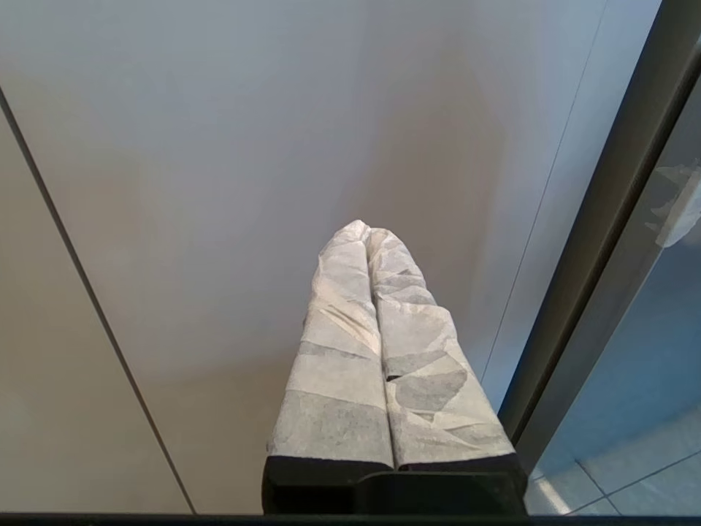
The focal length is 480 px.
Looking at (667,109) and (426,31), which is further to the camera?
(667,109)

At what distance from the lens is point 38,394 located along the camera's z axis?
426 millimetres

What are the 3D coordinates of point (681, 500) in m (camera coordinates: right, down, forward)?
(0.619, 0.446, 0.912)

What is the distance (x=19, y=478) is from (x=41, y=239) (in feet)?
1.03

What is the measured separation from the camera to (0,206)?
31.1 cm

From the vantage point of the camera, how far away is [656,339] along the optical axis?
0.69 meters

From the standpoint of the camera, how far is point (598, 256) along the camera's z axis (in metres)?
0.62

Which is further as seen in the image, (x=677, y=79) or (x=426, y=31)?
(x=677, y=79)

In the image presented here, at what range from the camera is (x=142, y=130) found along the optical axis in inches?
12.44

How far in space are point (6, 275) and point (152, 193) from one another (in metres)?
0.13

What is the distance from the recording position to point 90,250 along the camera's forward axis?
0.36 metres

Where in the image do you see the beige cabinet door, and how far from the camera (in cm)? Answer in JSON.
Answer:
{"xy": [185, 183], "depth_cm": 35.2}

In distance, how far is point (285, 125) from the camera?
352 mm

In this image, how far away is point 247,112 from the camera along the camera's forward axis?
0.34 meters

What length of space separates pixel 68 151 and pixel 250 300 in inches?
8.06

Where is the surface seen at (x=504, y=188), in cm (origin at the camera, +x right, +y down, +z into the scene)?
(15.4, -7.5, 48.6)

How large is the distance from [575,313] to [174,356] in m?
0.54
